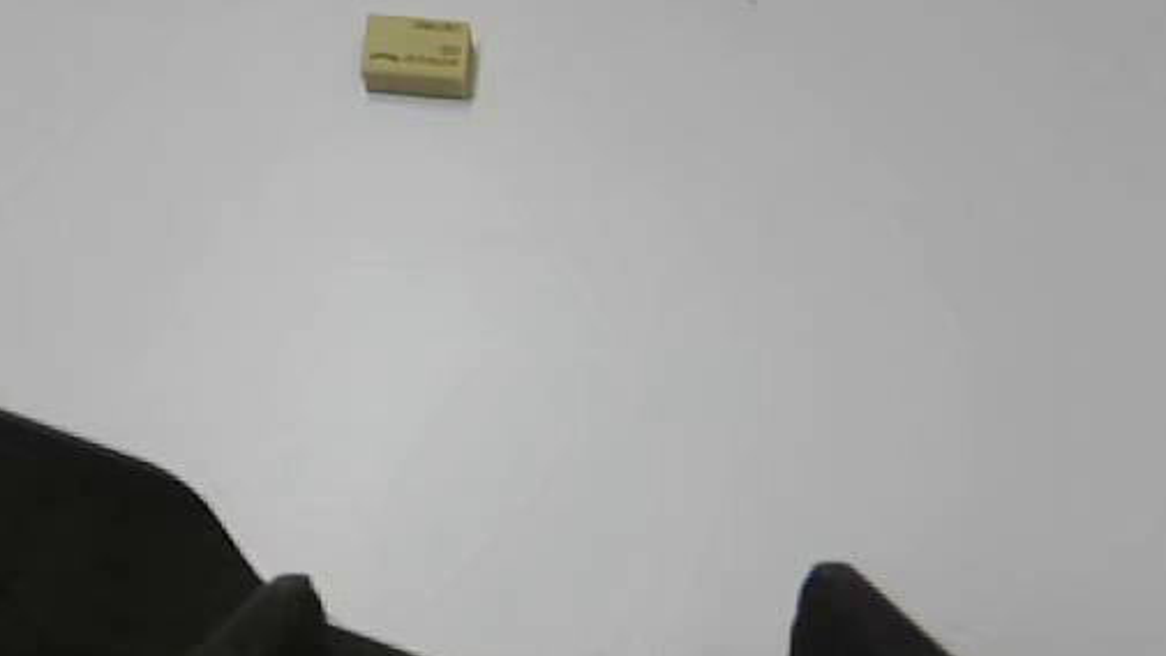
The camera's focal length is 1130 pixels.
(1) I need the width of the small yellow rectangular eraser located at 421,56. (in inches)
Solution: 0.9 inches
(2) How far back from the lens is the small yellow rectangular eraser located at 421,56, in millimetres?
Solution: 346 millimetres
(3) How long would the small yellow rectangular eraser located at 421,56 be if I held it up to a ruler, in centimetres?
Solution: 3.3 centimetres
